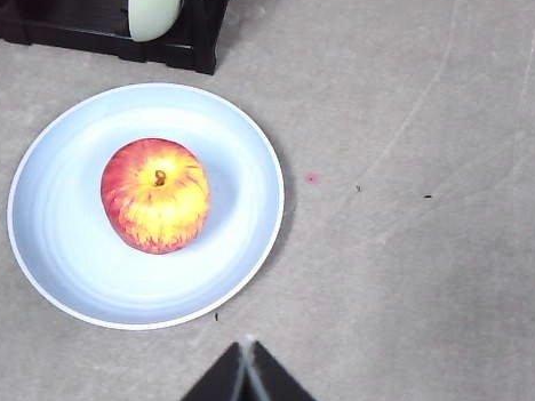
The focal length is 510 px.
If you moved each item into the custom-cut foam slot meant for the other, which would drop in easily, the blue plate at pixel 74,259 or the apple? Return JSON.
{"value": "the apple"}
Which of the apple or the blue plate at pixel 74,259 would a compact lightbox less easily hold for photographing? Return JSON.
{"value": "the blue plate"}
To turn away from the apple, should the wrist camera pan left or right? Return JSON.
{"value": "right"}
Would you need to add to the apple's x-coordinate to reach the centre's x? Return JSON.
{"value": "yes"}
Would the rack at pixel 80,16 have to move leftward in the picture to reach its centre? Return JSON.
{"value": "no"}
